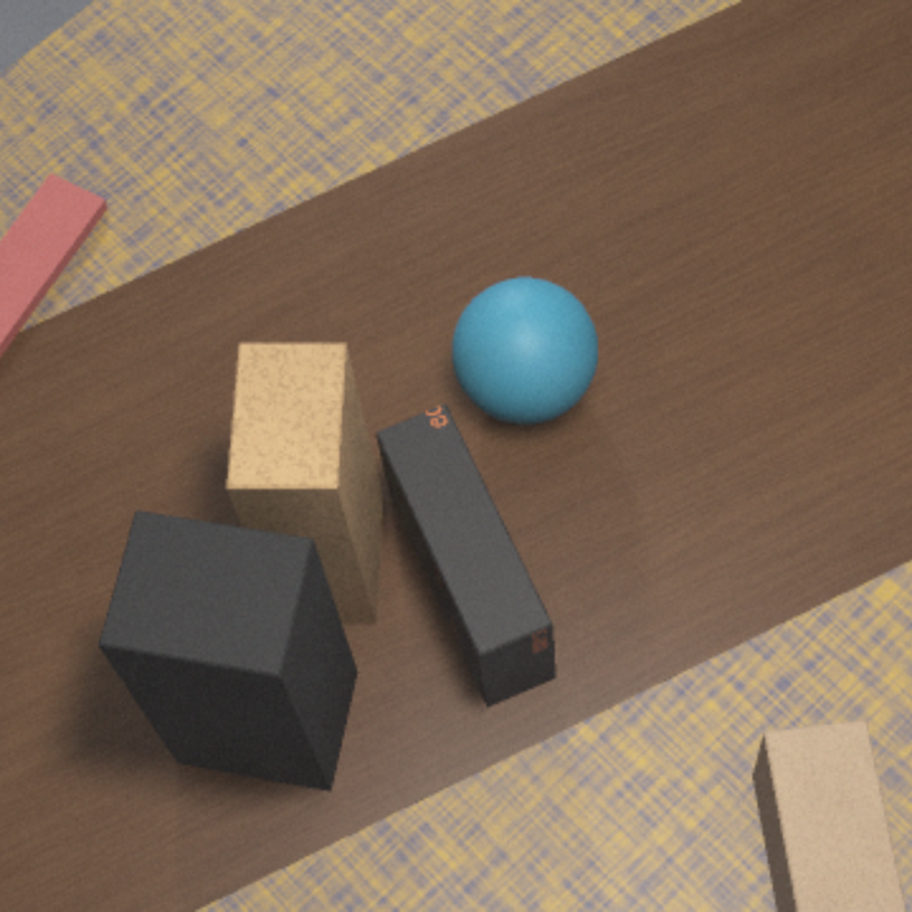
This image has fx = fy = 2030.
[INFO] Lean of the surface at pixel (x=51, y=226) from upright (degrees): 90
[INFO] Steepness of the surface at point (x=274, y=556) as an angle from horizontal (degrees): 0
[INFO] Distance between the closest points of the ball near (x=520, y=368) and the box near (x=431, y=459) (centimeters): 1.8
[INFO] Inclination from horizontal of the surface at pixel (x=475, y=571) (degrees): 0
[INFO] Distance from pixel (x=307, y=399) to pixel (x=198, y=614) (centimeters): 8.3
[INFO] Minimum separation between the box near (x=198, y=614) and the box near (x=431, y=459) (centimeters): 3.9
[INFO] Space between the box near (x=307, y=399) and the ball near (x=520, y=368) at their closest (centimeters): 4.6
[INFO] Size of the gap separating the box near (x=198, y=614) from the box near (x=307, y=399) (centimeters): 1.4
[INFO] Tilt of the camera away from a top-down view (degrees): 25
